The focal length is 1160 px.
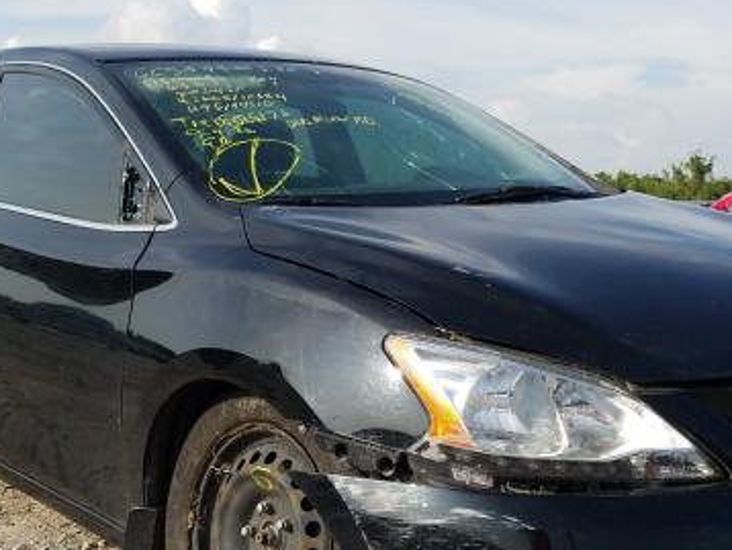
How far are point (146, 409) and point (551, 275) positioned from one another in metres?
0.98

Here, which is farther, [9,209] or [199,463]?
[9,209]

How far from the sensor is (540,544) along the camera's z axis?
1957mm

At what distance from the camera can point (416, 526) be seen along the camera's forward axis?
2.04 meters

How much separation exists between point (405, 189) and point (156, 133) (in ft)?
2.16

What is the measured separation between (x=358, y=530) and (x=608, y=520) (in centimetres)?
45

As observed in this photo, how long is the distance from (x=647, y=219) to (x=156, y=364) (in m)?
1.34

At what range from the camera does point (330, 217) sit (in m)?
2.69

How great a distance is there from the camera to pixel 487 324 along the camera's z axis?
7.12 feet

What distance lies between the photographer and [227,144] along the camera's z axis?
3035 mm

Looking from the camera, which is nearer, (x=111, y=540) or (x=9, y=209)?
(x=111, y=540)

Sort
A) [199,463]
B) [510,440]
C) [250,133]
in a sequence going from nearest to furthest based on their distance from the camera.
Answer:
1. [510,440]
2. [199,463]
3. [250,133]

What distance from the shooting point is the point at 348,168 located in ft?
10.2

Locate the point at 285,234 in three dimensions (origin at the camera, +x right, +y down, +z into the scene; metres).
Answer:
(-0.18, -0.09, 2.56)

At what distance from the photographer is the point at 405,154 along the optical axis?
132 inches

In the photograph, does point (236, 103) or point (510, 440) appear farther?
point (236, 103)

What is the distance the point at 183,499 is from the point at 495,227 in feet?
3.12

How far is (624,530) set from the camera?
6.44 feet

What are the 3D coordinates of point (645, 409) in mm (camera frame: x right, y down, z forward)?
(504, 244, 2079)

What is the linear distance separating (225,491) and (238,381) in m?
0.28

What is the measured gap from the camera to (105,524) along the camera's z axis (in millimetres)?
2899

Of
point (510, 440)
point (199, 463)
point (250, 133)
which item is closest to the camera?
point (510, 440)

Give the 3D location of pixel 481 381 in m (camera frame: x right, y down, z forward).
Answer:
(0.21, 0.19, 2.10)
